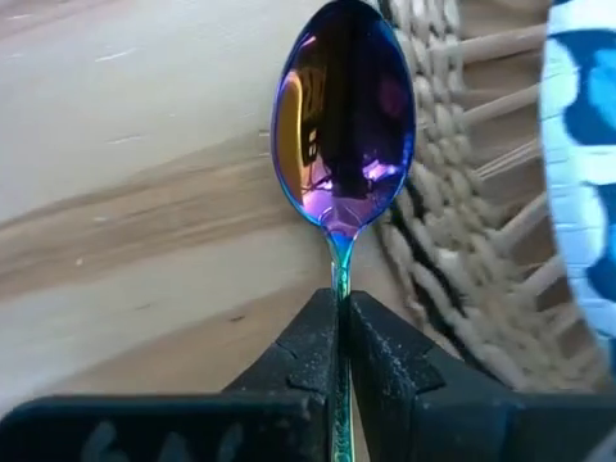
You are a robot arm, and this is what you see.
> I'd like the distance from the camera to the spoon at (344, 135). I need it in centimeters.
10.2 cm.
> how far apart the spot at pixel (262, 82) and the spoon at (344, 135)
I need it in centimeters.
Estimated: 3.1 cm.
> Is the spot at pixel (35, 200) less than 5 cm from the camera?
nope
